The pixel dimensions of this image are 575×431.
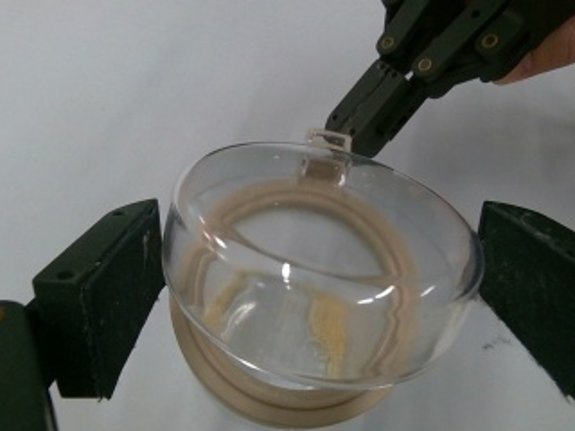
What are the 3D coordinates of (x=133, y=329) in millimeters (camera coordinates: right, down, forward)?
(-34, 25, 84)

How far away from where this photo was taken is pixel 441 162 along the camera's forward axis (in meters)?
0.277

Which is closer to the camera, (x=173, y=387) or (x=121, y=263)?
(x=121, y=263)

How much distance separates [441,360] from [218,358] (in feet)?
0.523

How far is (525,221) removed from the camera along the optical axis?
0.287 feet

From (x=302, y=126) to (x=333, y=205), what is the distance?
0.529 feet

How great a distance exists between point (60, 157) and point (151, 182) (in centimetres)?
6.0

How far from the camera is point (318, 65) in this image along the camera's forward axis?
0.306 meters

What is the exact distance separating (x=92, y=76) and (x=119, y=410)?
8.63 inches

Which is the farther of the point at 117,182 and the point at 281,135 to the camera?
the point at 281,135

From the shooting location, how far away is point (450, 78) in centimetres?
15.1

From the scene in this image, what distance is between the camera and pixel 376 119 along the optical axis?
159 mm

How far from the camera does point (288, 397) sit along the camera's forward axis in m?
0.094

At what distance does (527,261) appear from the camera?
0.084m

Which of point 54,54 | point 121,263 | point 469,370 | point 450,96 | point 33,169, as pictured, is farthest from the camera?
point 450,96

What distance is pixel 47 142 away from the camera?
0.242 metres

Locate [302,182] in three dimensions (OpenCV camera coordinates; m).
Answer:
(0.005, -0.011, 0.129)

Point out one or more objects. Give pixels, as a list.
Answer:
- tan ring (293, 397)
